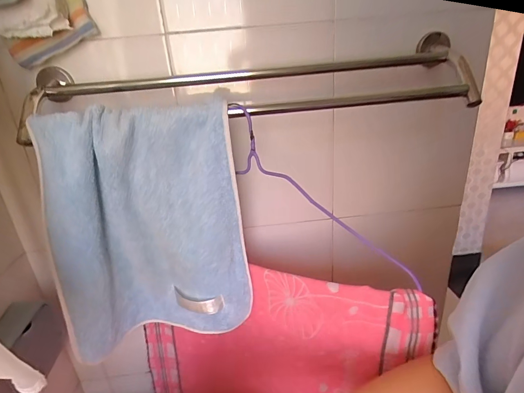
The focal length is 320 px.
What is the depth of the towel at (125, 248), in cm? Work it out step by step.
Edges: (59, 113), (97, 363)
True size: about 35.3 cm
Apparent size = sqrt((97 - 59)^2 + (363 - 113)^2) = 253 px
Distance from the camera = focal length * true size / apparent size = 320 * 35.3 / 253 = 44.6 cm
